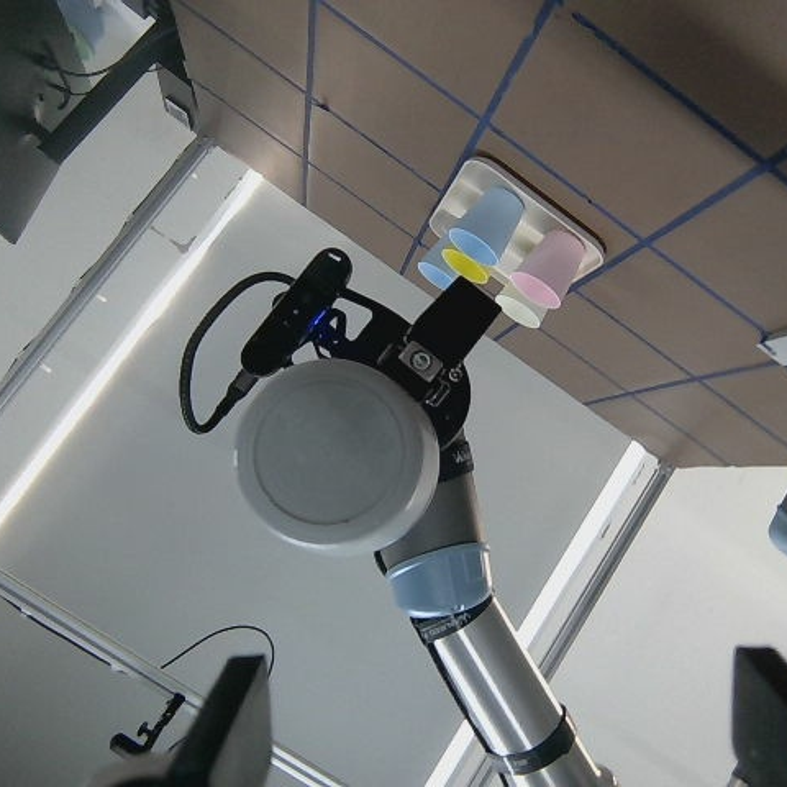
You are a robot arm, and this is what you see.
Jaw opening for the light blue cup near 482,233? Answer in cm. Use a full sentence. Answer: In reality, the light blue cup near 482,233 is 6.3 cm wide.
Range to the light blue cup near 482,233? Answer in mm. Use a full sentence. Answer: From the viewpoint of this photo, the light blue cup near 482,233 is 964 mm away.
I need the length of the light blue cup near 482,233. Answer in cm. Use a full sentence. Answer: In real life, the light blue cup near 482,233 is about 9.8 cm long.
